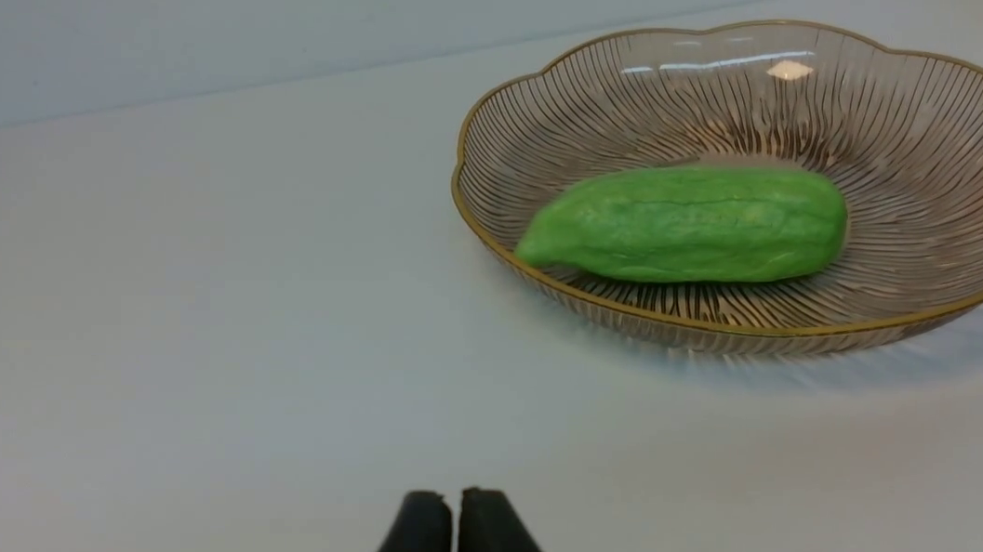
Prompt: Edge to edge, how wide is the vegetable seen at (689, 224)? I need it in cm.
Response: 4.7 cm

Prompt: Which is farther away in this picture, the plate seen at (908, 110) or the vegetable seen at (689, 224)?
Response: the plate

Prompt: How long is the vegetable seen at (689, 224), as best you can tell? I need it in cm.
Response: 12.0 cm

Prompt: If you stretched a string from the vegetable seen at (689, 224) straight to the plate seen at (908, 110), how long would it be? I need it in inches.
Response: 6.3 in

